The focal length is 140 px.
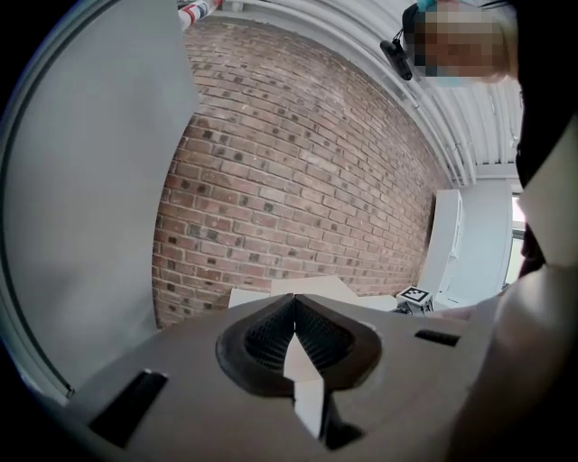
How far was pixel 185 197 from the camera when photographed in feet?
1.58

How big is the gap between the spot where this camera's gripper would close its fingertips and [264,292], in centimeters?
61.2

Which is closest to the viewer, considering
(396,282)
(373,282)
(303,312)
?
(303,312)

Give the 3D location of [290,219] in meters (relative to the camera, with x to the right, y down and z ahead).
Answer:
(-0.002, -0.050, 0.641)

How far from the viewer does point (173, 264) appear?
491 mm

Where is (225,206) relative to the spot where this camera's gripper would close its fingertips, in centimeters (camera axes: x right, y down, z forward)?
(-28.4, -15.5, 43.0)

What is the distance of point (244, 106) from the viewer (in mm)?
492

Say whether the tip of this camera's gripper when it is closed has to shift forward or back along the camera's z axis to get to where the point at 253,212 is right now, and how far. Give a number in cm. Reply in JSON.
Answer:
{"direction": "forward", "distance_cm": 47.2}

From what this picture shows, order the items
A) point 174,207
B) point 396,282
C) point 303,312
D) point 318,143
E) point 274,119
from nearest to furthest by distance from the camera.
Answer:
point 303,312 < point 174,207 < point 274,119 < point 318,143 < point 396,282

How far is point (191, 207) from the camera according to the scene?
49.6 cm

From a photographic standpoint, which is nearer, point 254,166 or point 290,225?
point 254,166

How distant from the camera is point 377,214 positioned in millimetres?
834

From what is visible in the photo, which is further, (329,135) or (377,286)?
(377,286)

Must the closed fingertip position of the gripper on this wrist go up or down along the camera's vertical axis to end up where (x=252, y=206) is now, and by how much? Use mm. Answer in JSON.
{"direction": "up", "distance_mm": 158}

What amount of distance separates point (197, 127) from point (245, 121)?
0.712 ft

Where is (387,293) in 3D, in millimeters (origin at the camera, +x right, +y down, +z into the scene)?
(892, 586, 1036)

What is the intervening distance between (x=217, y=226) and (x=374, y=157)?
1.02 meters

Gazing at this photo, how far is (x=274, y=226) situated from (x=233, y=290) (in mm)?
354

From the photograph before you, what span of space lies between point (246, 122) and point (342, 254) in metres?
0.85

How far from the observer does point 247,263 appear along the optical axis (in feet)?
1.97

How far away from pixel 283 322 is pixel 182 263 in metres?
0.64

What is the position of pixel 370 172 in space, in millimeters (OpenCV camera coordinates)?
(517, -373, 773)

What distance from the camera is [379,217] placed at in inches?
33.41

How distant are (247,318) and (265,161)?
0.62 metres

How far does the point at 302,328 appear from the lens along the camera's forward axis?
0.10 m

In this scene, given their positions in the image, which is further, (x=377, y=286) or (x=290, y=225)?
(x=377, y=286)

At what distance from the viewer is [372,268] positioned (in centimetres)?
89.1
